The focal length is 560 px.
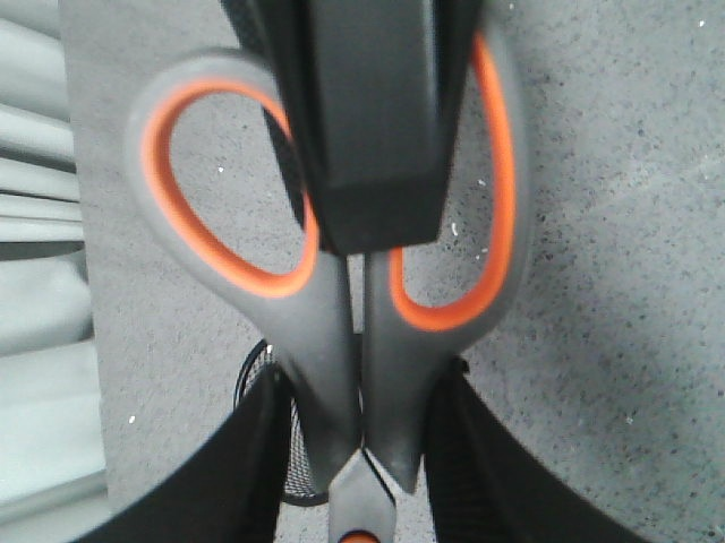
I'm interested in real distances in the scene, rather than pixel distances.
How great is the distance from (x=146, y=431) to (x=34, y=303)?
0.184 meters

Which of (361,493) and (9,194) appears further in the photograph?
(9,194)

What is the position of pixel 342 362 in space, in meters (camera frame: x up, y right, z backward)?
(-0.022, -0.004, -0.107)

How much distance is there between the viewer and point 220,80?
96mm

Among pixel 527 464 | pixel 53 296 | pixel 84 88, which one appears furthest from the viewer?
pixel 84 88

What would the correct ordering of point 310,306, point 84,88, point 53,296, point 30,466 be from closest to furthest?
point 310,306, point 30,466, point 53,296, point 84,88

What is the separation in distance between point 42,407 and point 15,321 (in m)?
0.096

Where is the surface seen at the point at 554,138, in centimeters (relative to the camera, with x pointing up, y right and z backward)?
(6.4, 11.0, -32.3)

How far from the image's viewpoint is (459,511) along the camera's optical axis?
0.220 ft

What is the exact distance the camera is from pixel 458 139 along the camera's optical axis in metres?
0.357

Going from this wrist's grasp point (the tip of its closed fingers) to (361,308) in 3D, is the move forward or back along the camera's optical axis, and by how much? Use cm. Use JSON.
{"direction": "forward", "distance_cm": 13.4}

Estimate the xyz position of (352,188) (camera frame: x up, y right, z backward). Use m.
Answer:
(0.010, -0.002, -0.088)

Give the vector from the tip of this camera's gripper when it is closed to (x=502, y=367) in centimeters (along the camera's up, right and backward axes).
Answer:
(-3.6, 8.1, -20.9)

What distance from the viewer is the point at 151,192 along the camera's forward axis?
101 millimetres

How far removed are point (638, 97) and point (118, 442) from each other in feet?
1.643

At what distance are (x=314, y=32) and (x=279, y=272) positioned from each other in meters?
0.363

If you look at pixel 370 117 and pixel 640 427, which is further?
pixel 640 427

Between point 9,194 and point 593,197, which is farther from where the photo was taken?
point 9,194

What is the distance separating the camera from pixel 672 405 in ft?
0.906

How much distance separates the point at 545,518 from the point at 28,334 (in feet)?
1.943

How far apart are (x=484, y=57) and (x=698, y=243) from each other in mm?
238

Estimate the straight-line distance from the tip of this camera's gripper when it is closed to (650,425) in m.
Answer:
0.224

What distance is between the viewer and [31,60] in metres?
0.627

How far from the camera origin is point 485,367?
331 millimetres

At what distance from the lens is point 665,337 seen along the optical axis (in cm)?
28.1

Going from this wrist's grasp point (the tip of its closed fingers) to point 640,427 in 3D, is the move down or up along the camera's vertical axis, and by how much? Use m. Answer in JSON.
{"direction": "down", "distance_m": 0.056}

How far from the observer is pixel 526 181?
101mm
